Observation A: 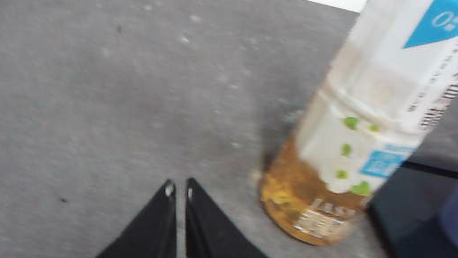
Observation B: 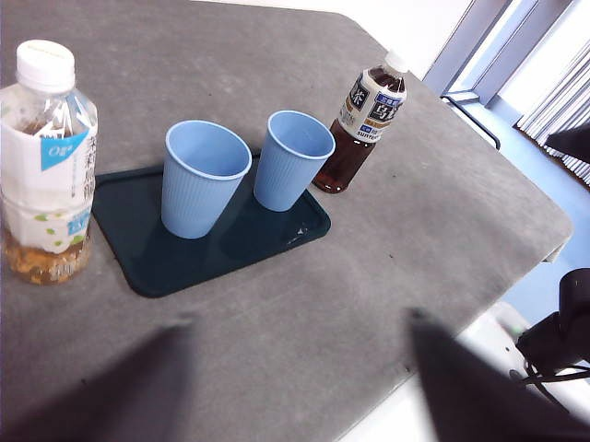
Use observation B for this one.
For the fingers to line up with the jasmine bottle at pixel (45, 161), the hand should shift 17 centimetres to the left.
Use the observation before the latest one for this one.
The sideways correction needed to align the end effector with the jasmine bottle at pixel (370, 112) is 10 centimetres to the right.
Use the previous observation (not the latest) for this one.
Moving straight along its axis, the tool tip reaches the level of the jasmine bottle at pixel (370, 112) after 9 centimetres.
